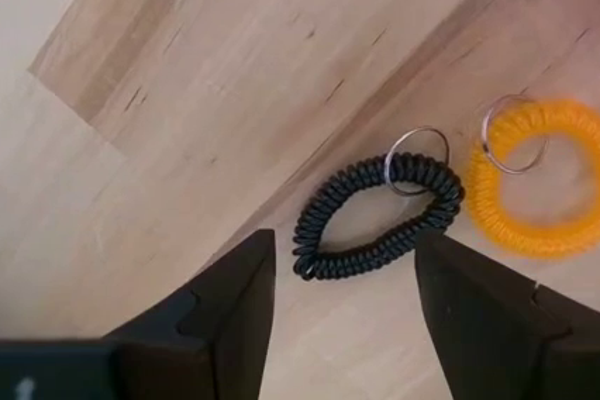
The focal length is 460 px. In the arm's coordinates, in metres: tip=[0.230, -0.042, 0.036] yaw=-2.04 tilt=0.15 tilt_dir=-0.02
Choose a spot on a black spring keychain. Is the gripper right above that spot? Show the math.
Black spring keychain: pixel (373, 216)
Going straight down, the gripper lands at: (346, 201)
Error right in the picture ≈ 0.009 m
Error up in the picture ≈ -0.008 m
Picture right, in the arm's axes = (cos(yaw), sin(yaw)) = (cos(-2.04), sin(-2.04)) = (-0.452, -0.892)
Picture up, in the arm's axes = (-sin(yaw), cos(yaw)) = (0.892, -0.452)
Move = error right × picture right + error up × picture up = 0.009 × (-0.452, -0.892) + (-0.008) × (0.892, -0.452) = (-0.011, -0.004) m
Goal = tip + move = (0.230, -0.042) + (-0.011, -0.004) = (0.219, -0.046) m
Length of the move = √((-0.011)² + (-0.004)²) = 0.012 m
Lined up (within 0.02 m)? 0.012 < 0.02, so yes
